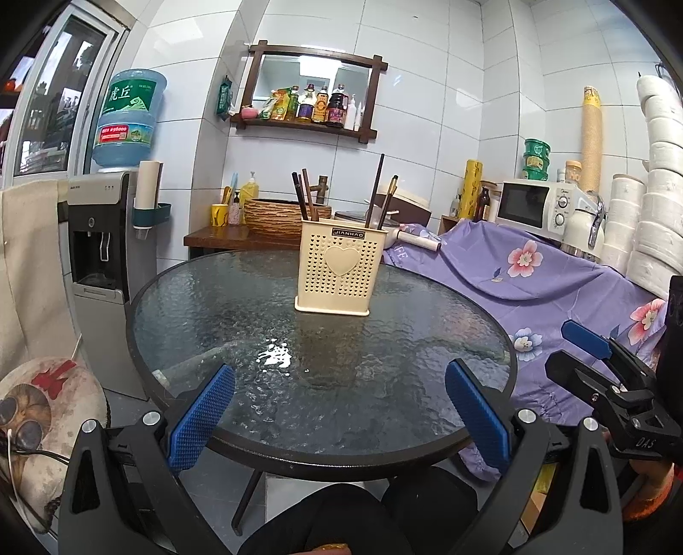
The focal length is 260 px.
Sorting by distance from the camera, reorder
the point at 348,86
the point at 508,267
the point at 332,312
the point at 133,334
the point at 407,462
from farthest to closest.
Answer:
the point at 348,86, the point at 508,267, the point at 332,312, the point at 133,334, the point at 407,462

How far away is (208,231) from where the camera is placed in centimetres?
100.0

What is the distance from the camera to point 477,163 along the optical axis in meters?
1.20

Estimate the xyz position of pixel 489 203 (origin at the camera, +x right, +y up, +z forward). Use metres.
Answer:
(0.768, 0.430, 1.148)

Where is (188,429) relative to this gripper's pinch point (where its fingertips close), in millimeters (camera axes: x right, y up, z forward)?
(-51, -13, -63)

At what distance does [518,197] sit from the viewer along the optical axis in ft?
3.16

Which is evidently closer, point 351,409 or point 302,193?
point 351,409

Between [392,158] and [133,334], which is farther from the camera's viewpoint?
[392,158]

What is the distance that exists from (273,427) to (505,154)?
1598mm

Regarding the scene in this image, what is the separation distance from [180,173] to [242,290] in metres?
0.73

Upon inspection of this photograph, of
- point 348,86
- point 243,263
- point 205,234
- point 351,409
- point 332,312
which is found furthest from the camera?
point 348,86

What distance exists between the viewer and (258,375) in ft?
0.91

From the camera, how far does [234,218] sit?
1181 millimetres

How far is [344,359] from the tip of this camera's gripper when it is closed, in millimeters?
217

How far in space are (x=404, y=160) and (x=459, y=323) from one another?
1159 mm

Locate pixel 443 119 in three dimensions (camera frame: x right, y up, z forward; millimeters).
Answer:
(621, 1019, 1264)

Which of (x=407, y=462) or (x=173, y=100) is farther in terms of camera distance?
(x=173, y=100)

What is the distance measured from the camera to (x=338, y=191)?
4.439 ft

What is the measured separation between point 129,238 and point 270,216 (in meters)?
0.55

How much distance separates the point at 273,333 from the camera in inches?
14.65

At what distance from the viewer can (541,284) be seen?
69.9 cm

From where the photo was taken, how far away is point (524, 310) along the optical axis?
719mm

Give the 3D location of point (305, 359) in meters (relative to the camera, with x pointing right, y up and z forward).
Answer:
(-0.045, -0.093, 0.326)

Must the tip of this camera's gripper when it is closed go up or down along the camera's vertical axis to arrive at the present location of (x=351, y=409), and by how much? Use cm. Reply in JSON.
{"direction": "down", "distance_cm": 9.2}

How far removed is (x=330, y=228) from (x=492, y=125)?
1521 mm

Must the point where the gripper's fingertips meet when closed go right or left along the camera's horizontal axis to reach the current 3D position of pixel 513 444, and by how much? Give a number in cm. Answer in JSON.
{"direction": "right", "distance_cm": 5.3}

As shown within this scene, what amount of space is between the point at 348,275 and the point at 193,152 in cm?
87.4
